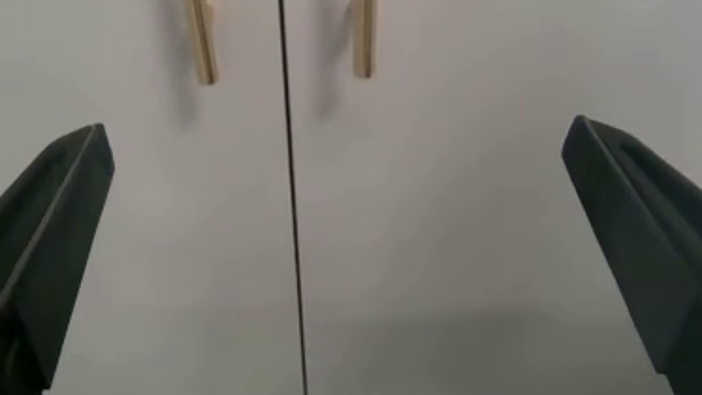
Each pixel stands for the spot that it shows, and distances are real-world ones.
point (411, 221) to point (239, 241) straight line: 114 mm
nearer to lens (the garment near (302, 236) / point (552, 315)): No garment in this image
